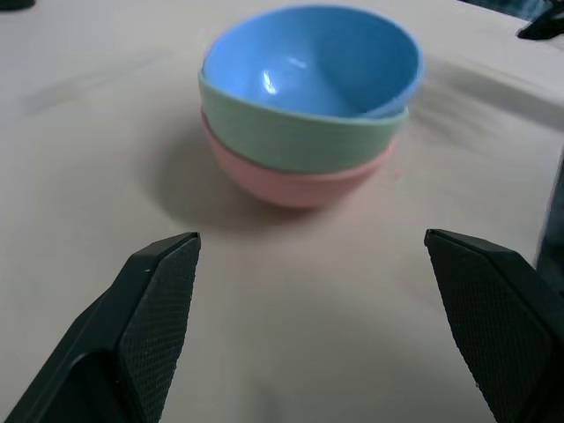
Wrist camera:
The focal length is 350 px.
Prompt: How far from the camera would you say the spot at (304, 271) is in mm? Roughly is fine. Reply in plain English.
Response: The spot at (304, 271) has a depth from the camera of 220 mm.

Prompt: 50 mm: is the spot at (181, 308) farther than that from the camera?
Response: Yes

Prompt: Could you estimate how far the spot at (303, 181) is from the camera in mm? Roughly is fine. Reply in plain English.
Response: Seen from the camera, the spot at (303, 181) lies at a depth of 193 mm.

Prompt: depth of the spot at (168, 357)
Measure in mm. Roughly is fine. Reply in plain English.
Response: The estimated depth of the spot at (168, 357) from the camera is 74 mm.

Prompt: Find the distance between the spot at (303, 181) and the spot at (134, 297). Measure in mm. Roughly is fine. Reply in plain English.
Response: A straight line from the spot at (303, 181) to the spot at (134, 297) would be 140 mm long.

